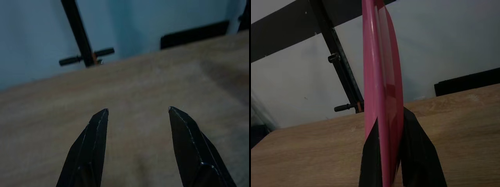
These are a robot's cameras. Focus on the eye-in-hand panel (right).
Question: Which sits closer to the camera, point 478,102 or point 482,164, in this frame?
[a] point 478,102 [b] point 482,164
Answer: b

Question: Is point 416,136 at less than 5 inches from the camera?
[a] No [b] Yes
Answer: b

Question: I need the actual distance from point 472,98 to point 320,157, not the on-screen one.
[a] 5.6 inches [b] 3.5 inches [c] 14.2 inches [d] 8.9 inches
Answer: c

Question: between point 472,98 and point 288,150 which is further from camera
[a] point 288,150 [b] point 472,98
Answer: a

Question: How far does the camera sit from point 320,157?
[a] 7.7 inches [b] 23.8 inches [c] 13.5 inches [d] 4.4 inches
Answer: c

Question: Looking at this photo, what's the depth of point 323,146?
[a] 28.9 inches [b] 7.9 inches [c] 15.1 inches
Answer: c

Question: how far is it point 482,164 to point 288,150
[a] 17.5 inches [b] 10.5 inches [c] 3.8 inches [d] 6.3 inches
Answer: a

